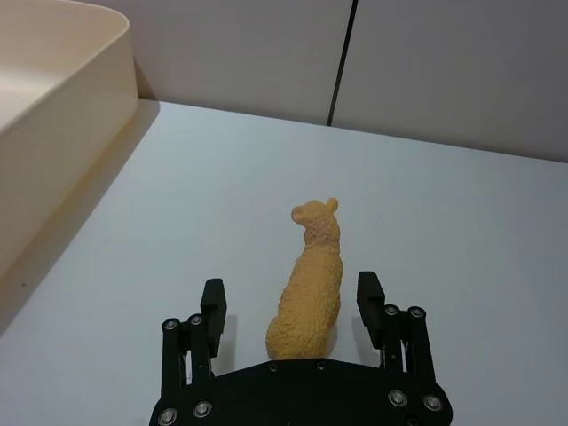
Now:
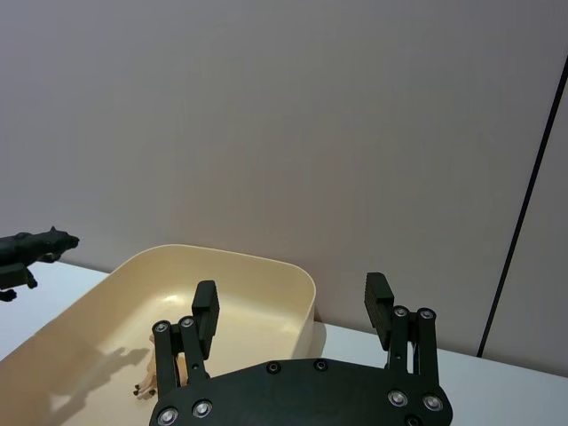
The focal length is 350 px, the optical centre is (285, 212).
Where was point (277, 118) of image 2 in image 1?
out of view
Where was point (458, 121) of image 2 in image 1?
out of view
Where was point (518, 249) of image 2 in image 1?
out of view
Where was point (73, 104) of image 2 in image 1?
out of view
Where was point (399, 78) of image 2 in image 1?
out of view
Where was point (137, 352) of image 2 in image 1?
out of view
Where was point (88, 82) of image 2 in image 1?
out of view
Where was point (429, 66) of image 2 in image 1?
out of view
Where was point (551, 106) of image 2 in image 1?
out of view
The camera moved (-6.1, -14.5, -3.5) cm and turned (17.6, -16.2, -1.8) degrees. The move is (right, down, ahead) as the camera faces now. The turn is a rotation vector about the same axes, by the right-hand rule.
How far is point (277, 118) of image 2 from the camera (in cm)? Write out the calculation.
Match in image 1: out of view, so can't triangulate
Estimated depth: about 34.7 cm
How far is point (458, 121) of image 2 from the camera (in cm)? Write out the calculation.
Match in image 1: out of view, so can't triangulate
Estimated depth: about 29.7 cm
